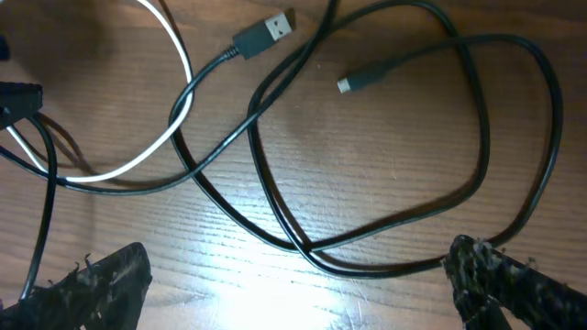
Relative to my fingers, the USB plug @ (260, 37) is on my left.
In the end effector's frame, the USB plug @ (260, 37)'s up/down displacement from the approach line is 6.6 cm up.
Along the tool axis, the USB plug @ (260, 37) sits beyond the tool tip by 11.8 cm.
